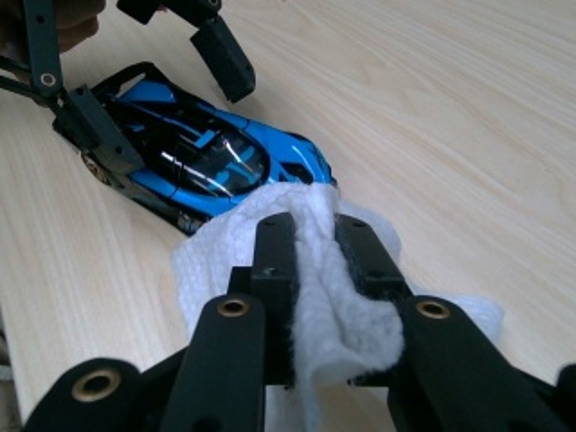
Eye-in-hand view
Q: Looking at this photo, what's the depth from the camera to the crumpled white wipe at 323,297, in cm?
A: around 8.1 cm
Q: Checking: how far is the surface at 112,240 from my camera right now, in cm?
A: around 19.0 cm
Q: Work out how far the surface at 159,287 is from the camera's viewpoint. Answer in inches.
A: around 6.8 in
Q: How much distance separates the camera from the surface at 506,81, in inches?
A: around 9.7 in
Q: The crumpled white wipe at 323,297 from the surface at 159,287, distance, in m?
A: around 0.112 m
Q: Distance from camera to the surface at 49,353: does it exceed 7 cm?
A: yep
